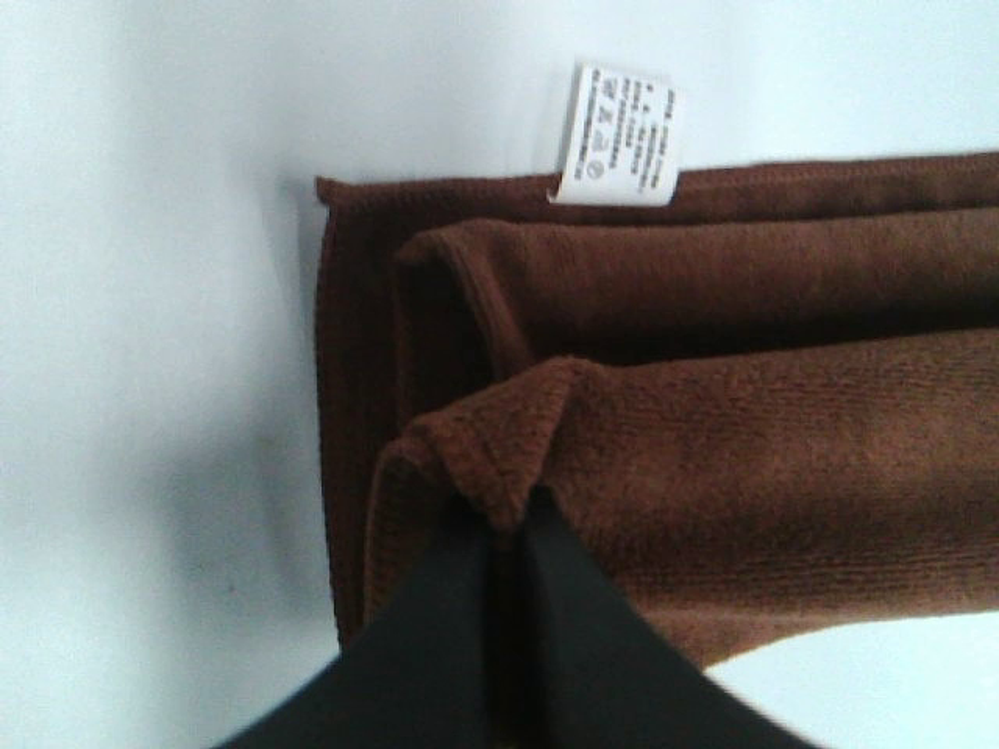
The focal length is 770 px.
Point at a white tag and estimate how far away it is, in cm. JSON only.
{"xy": [617, 134], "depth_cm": 18.6}
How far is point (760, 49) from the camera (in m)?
0.195
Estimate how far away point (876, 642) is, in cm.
21.6
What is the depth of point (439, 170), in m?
0.175
